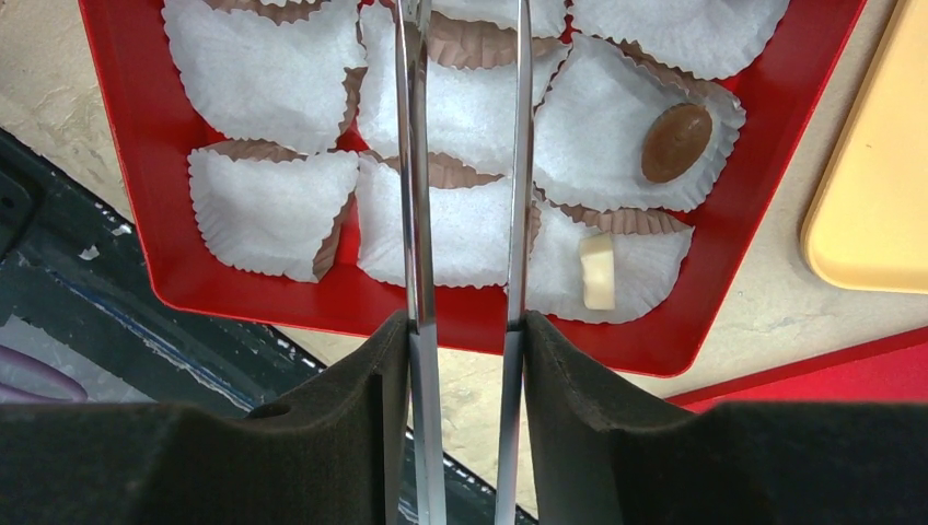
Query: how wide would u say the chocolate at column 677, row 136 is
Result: The real width of the chocolate at column 677, row 136 is roughly 2.5 centimeters.
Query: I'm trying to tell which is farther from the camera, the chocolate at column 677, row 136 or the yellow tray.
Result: Of the pair the chocolate at column 677, row 136 and the yellow tray, the one farther out is the yellow tray.
